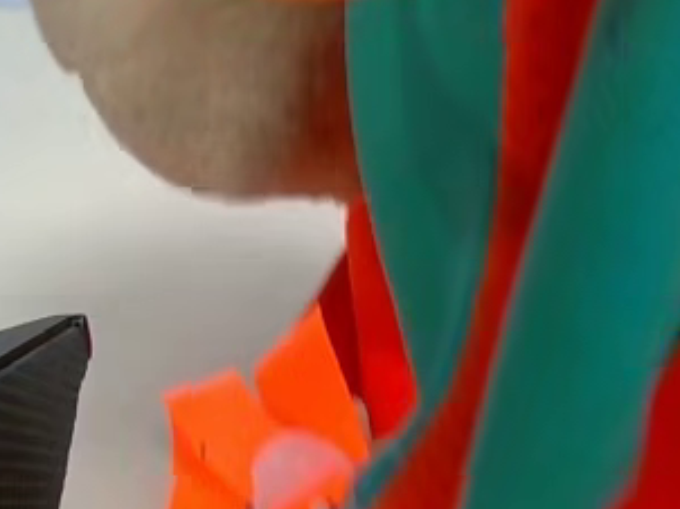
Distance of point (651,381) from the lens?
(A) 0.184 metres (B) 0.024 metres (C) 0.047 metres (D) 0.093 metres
(D)
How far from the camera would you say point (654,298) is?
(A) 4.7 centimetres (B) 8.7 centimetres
(B)
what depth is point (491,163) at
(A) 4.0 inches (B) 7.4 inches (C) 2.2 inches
(A)
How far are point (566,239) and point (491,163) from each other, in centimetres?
1.9 centimetres
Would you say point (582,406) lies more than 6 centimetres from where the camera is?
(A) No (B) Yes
(B)
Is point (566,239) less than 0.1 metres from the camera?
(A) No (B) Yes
(B)
